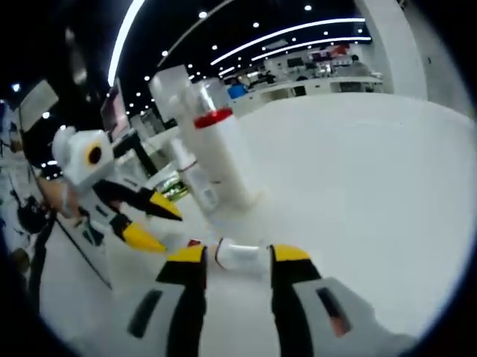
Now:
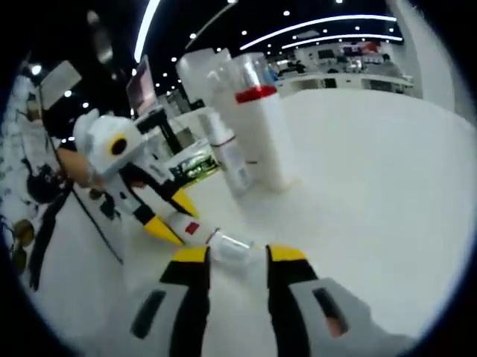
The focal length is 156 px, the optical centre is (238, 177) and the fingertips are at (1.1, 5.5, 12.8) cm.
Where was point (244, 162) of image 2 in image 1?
[208, 183]
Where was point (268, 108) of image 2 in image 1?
[225, 131]
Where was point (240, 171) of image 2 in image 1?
[206, 192]
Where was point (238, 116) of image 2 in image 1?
[198, 141]
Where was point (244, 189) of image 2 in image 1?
[212, 208]
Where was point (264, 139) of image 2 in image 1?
[223, 160]
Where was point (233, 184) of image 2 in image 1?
[201, 205]
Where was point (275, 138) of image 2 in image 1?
[234, 158]
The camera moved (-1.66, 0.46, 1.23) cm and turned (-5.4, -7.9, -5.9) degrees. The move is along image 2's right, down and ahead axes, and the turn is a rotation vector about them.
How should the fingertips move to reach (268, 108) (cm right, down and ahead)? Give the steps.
Same point in image 1: (225, 131)
Lens distortion: too large to triangulate
Depth ≈ 13.6 cm
Right of the camera ≈ 2.8 cm
Down from the camera ≈ -6.6 cm
Offset = (right, down, depth) - fingertips = (2.8, -6.6, 13.6) - (1.1, 5.5, 12.8) = (1.7, -12.1, 0.8) cm
Between the fingers? no
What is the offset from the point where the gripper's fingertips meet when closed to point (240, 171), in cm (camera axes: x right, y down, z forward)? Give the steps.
Same point in image 1: (206, 192)
Lens distortion: small
Without the rotation = (206, 192) rotated by (5.4, 7.9, 5.9) degrees = (227, 175)
Shift in x = 227 - 240 = -13 px
Pixels from centre = 227 - 238 = -11 px
Depth = (focal length × move right - pixels from centre × move ahead) / shift = (156 × (-1.66) - (-11) × 1.23) / (-13) = (-258.96 - (-13.53)) / (-13) = -245.43 / (-13) = 18.9 cm
Right of the camera = (x - centre x) × depth / focal length = (240 - 238) × 18.9 / 156 = 0.2 cm
Down from the camera = (y - centre y) × depth / focal length = (171 - 177) × 18.9 / 156 = -0.7 cm
Offset = (right, down, depth) - fingertips = (0.2, -0.7, 18.9) - (1.1, 5.5, 12.8) = (-0.9, -6.2, 6.1) cm
Between the fingers? no
